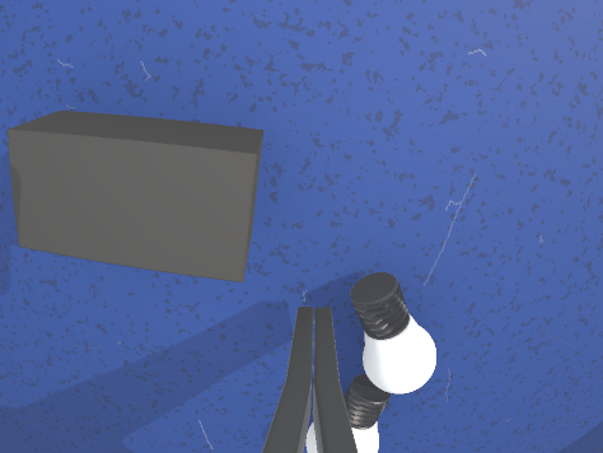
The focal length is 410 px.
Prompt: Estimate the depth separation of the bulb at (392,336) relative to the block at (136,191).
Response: Around 0.034 m deeper.

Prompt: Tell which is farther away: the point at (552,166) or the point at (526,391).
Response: It would be the point at (526,391).

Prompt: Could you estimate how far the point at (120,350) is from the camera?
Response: It's about 0.159 m away.

